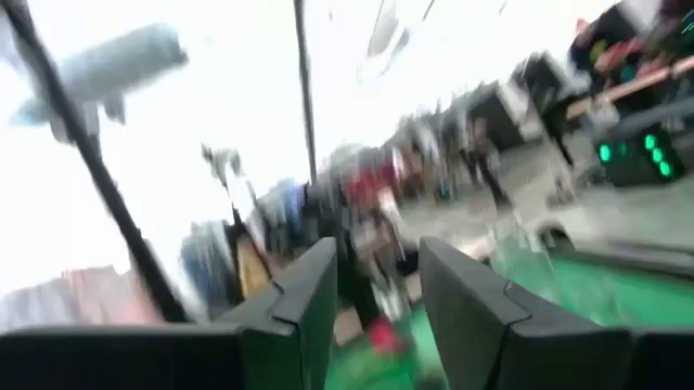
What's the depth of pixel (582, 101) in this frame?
Around 343.3 cm

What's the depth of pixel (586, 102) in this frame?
Around 340.2 cm

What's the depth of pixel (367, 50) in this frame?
Around 321.7 cm

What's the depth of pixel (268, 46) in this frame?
Around 277.8 cm

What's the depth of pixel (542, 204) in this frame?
Around 356.9 cm

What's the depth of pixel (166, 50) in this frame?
Around 239.3 cm

